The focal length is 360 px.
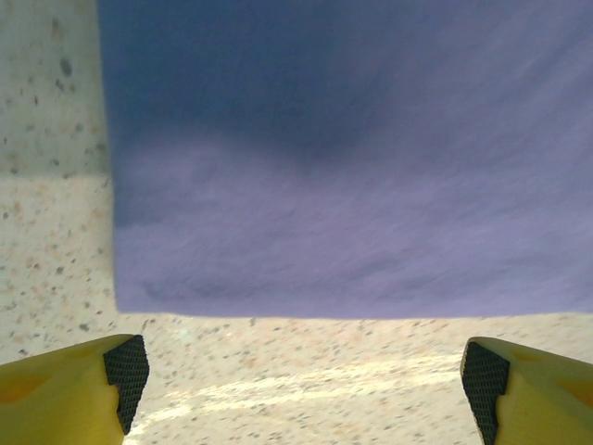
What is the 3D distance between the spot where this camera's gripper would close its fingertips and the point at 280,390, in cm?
10.9

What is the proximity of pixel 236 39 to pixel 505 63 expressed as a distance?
108mm

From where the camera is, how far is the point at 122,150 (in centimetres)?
13.1

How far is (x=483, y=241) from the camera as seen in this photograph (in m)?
0.175

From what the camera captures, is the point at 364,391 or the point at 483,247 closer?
the point at 483,247

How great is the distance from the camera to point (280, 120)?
5.39 inches

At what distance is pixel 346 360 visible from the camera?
0.614 ft

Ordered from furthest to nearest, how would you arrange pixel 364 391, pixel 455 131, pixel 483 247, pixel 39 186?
pixel 364 391 > pixel 483 247 > pixel 455 131 > pixel 39 186

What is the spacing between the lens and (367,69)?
136 mm

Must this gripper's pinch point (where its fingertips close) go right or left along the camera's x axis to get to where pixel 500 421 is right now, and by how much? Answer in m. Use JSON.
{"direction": "right", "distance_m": 0.043}

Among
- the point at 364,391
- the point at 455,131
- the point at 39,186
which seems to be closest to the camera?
the point at 39,186

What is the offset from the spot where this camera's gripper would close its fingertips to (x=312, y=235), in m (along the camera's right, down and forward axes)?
(0.006, -0.028, 0.065)

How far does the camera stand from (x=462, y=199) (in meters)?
0.164

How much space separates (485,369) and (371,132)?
0.312ft

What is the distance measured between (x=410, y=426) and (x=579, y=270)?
0.131 metres

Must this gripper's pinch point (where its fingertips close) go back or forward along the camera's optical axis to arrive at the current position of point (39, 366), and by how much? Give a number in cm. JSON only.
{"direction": "back", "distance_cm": 2.1}

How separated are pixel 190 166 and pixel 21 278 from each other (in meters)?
0.082

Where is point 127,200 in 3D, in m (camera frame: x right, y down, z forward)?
(-0.065, -0.008, 0.139)

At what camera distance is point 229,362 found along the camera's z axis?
175 millimetres

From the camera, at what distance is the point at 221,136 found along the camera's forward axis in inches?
5.35

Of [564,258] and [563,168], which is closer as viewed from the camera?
[563,168]

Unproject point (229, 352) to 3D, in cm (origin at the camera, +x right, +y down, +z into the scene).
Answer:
(-3.2, 6.3, 17.3)

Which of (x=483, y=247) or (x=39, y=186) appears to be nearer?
(x=39, y=186)

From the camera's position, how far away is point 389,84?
14.0cm

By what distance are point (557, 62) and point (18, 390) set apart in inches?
8.12

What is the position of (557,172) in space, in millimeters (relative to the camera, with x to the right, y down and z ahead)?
(123, -23, 168)
